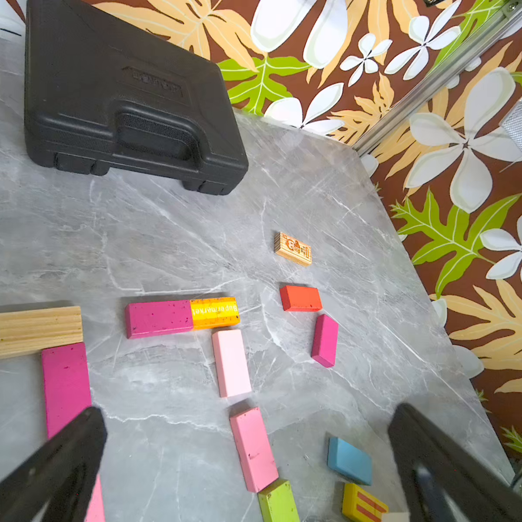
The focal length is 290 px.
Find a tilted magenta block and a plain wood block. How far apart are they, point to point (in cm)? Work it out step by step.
Tilted magenta block: pixel (325, 340), depth ≈ 38.8 cm
Plain wood block: pixel (34, 331), depth ≈ 21.9 cm
Offset across the image ≈ 26.8 cm
Depth offset = 38.8 − 21.9 = 16.9 cm
Straight-line distance = √(offset across the image² + depth offset²) = √(26.8² + 16.9²) = 31.7 cm
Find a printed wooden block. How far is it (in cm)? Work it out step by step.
Pixel: (292, 247)
Opposite edges: (274, 240), (312, 258)
Size in the image = √((312 − 274)² + (258 − 240)²) = 42 px
Actual size ≈ 6.6 cm
Depth = focal length × actual size ÷ size in the image = 290 × 6.6 ÷ 42 = 45.6 cm
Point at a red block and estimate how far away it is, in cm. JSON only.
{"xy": [300, 298], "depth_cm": 39.4}
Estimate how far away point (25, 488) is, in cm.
6.4
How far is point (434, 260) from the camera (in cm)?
68.9
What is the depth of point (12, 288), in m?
0.235
